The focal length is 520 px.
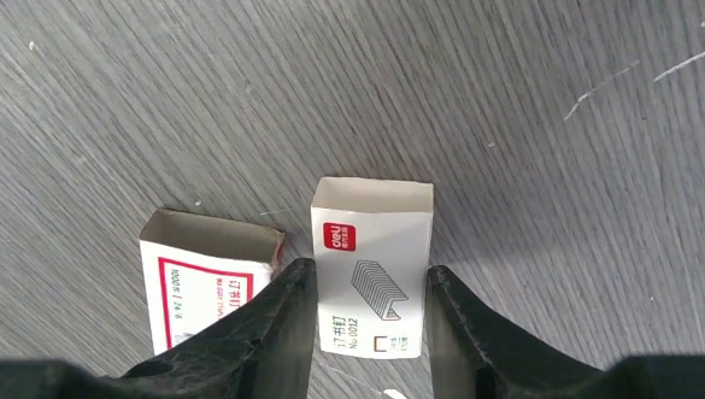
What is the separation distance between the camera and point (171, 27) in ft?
0.410

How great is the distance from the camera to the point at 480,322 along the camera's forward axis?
9.4 cm

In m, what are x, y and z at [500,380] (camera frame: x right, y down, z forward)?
(0.018, 0.022, 0.061)

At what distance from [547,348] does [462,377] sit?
1.5 centimetres

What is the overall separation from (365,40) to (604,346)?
0.419ft

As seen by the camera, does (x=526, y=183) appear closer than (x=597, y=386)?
No

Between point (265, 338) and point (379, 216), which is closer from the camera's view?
point (265, 338)

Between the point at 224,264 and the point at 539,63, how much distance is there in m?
0.095

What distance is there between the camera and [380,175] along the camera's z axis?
0.464ft

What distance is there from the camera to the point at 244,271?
0.472 feet

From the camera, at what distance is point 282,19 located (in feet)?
0.397

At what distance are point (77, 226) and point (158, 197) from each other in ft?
0.103

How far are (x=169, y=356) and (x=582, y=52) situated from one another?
10.5cm

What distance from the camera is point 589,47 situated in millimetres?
116

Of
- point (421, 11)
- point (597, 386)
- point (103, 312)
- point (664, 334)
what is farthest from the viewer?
point (103, 312)

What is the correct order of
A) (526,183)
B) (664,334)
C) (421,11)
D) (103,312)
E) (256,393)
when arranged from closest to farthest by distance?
(256,393) → (421,11) → (526,183) → (664,334) → (103,312)

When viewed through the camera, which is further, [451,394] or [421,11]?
[421,11]

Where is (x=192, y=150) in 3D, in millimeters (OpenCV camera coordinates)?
(-43, -13, 144)

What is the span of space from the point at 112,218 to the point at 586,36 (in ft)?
0.459

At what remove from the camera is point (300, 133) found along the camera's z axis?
0.450 feet

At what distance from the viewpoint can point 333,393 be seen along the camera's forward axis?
199 mm

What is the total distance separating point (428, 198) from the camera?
0.134m

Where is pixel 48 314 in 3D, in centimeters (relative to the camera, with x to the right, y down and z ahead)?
(-10.8, 4.1, 18.9)
